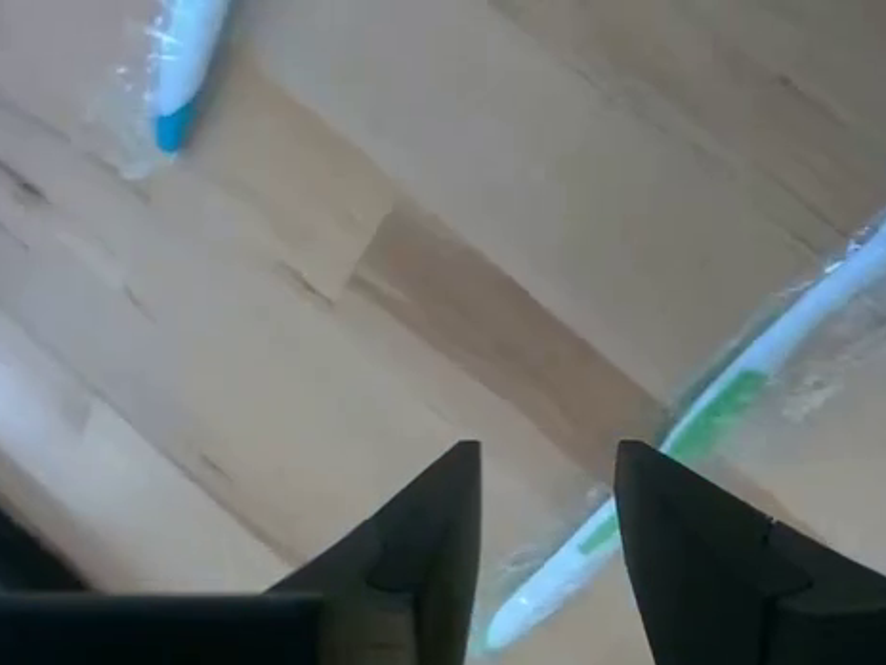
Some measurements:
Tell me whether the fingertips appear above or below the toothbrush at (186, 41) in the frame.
Below.
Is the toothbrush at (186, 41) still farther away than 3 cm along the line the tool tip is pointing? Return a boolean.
True
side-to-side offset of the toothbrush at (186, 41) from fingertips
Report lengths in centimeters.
8.8 cm left.
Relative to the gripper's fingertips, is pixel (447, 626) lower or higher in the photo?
Lower.
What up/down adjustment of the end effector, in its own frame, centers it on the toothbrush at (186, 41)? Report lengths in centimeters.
7.5 cm up.
